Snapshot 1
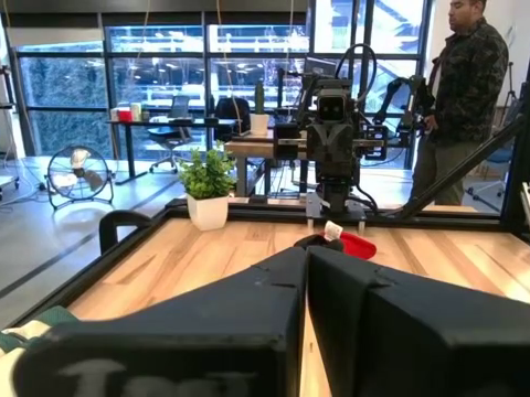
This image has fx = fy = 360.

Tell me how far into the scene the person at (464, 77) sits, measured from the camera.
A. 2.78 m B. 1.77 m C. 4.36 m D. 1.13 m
B
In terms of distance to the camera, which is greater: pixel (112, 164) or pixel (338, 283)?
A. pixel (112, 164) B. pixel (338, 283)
A
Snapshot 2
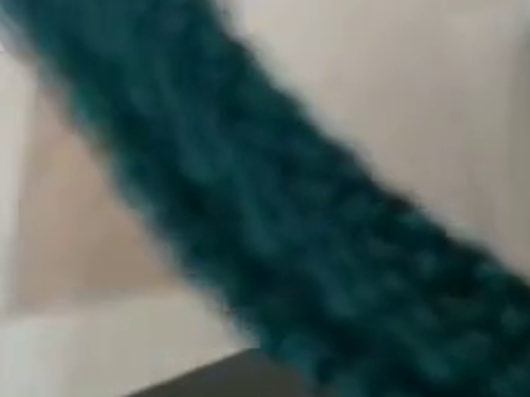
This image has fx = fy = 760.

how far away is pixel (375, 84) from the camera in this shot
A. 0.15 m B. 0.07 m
A
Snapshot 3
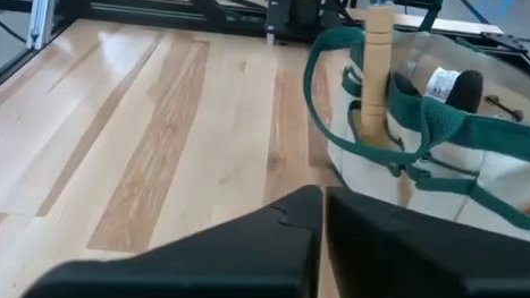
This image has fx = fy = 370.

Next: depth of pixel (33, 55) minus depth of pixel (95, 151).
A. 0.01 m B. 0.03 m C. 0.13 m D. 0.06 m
C
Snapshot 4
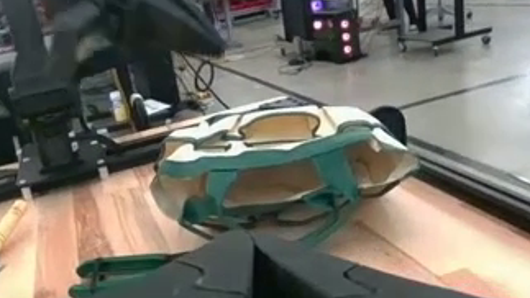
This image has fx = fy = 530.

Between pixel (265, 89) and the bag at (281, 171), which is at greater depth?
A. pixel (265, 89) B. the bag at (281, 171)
A
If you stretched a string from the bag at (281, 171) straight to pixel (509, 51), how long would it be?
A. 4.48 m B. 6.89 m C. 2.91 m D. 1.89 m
A
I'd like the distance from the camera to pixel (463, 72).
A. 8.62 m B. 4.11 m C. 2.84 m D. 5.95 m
B
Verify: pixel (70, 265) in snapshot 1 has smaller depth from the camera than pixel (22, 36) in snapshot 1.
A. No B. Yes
B
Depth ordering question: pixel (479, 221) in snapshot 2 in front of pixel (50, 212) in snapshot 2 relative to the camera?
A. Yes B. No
A
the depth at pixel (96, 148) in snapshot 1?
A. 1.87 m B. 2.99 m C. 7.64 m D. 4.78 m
D
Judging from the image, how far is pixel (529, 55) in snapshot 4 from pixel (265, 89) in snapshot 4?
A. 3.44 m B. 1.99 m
B
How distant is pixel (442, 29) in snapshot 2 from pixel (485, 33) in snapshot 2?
0.01 m.
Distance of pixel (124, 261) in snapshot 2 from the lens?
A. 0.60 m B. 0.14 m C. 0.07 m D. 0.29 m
B
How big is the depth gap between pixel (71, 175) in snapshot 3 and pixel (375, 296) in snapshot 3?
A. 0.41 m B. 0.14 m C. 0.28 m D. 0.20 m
C
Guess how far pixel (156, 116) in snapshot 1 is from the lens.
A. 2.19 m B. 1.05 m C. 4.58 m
C
